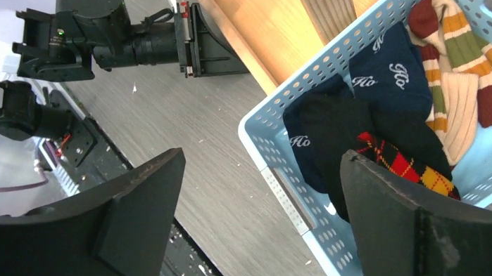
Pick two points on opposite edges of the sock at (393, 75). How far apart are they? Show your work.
Actual size ≈ 7.8 cm
Edges: (352, 87), (422, 67)
Size in the image = sqrt((422 - 352)^2 + (87 - 67)^2) = 73 px
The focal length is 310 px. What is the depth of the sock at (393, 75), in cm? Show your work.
Distance = focal length * actual size / size in the image = 310 * 7.8 / 73 = 33.1 cm
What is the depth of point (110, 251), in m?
0.08
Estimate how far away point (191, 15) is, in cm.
40.5
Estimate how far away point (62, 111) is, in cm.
59.9
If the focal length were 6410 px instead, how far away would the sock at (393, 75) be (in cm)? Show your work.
Distance = focal length * actual size / size in the image = 6410 * 7.8 / 73 = 684.9 cm
